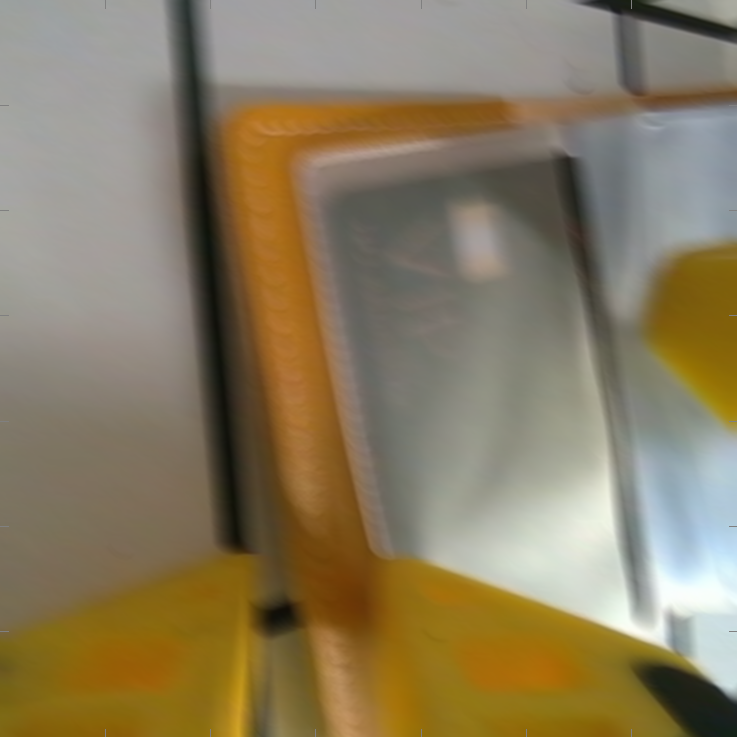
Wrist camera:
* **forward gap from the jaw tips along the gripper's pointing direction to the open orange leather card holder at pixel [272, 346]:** 1 cm.
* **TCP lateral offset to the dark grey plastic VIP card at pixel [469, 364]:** Right 2 cm.
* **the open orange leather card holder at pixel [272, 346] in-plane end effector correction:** Left 1 cm, then up 3 cm.
